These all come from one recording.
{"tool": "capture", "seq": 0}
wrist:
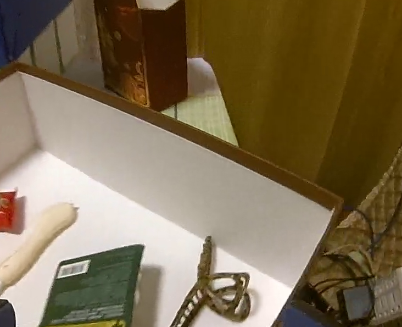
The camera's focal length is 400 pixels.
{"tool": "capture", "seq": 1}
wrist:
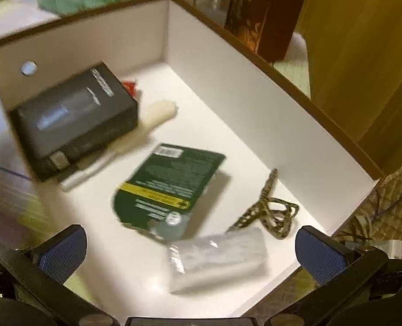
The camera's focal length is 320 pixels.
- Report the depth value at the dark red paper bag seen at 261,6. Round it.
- 43 centimeters or so.
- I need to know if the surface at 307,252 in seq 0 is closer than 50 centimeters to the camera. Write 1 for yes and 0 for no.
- 1
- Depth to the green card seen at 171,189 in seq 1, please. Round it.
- Looks like 32 centimeters.
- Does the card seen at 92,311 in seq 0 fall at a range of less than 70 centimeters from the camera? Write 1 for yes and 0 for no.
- 1
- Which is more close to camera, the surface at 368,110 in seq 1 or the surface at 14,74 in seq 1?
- The surface at 14,74 in seq 1, it seems.
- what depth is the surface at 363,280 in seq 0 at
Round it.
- Depth: 68 centimeters.
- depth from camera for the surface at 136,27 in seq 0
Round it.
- Roughly 44 centimeters from the viewpoint.
